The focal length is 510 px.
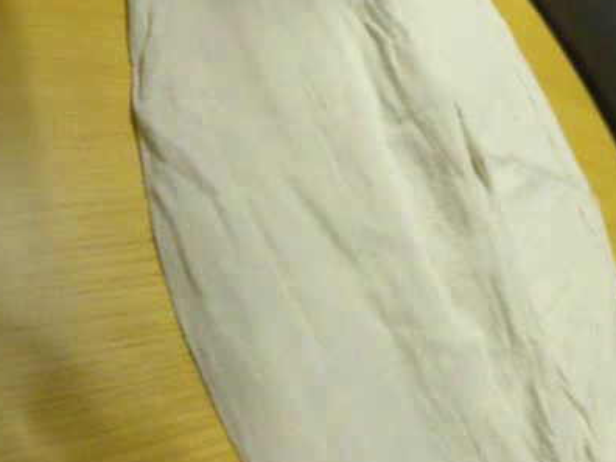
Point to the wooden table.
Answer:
[16, 361]

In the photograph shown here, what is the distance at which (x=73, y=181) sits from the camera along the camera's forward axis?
0.180 m

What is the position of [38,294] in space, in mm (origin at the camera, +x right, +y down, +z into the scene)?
(-95, 19, 154)

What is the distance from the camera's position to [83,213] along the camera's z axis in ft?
0.580

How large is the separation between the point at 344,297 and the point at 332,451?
0.246 ft

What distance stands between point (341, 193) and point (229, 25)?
0.129m

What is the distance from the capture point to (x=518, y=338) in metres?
0.255

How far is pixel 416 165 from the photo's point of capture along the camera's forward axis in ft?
0.934

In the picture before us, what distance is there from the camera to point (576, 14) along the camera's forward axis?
26.65 inches

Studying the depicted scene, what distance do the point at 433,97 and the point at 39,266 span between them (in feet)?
0.815

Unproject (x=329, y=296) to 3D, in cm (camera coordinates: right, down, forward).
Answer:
(0.9, 3.2, 21.3)

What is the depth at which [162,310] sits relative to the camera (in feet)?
0.581

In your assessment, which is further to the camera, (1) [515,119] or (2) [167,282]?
(1) [515,119]

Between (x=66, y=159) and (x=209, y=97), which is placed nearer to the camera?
(x=66, y=159)

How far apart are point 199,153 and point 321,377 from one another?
0.118m

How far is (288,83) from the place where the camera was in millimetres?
262

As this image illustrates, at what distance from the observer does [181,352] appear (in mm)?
173

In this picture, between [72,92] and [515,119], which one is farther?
[515,119]
